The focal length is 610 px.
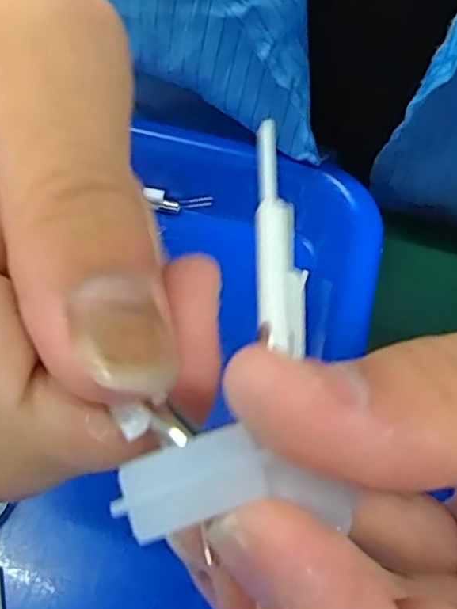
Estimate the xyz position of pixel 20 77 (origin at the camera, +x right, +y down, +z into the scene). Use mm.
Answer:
(-31, -34, 93)

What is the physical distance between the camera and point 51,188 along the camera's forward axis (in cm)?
8.5

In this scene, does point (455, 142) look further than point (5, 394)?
Yes

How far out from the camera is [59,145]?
0.286 feet

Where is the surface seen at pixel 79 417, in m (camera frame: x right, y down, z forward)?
(-0.019, 0.015, 0.079)

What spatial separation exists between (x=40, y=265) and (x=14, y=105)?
2.7 centimetres

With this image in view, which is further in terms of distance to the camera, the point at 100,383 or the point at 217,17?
the point at 217,17

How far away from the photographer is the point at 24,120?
8.9 cm

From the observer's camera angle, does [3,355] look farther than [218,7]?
No

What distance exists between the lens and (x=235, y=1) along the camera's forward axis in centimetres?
17.2

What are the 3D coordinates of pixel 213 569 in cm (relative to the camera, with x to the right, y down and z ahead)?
(-0.2, 3.3, 7.6)

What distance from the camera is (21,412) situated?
77 millimetres

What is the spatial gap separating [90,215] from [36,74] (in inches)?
1.01

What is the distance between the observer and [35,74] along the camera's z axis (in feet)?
0.30

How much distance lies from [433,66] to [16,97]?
13.1 centimetres

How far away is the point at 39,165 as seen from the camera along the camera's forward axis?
86 mm

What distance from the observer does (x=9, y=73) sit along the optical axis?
0.09 meters

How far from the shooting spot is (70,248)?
3.23 inches

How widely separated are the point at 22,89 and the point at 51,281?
32 millimetres
